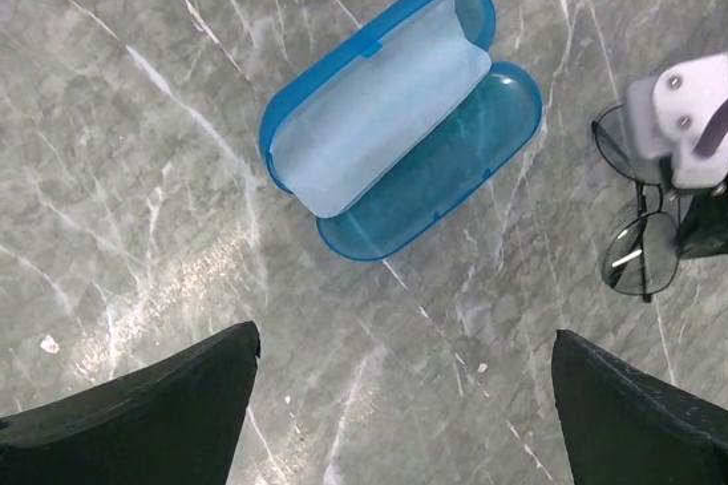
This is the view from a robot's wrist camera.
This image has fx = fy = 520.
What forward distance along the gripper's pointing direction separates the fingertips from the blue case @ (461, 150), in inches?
7.7in
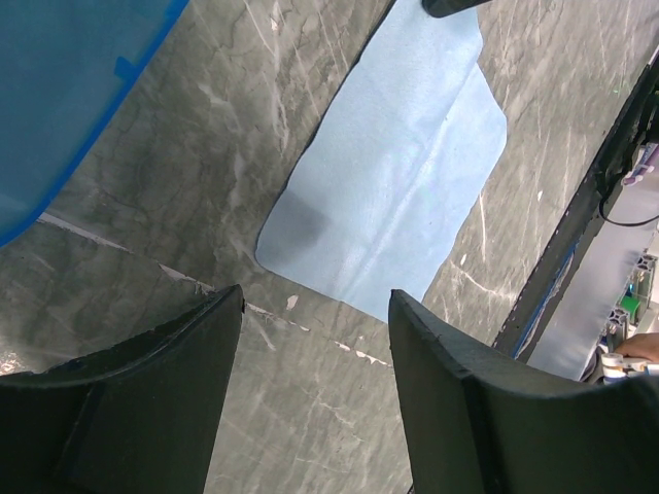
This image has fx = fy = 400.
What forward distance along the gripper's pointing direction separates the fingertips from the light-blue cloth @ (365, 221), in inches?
1.9in
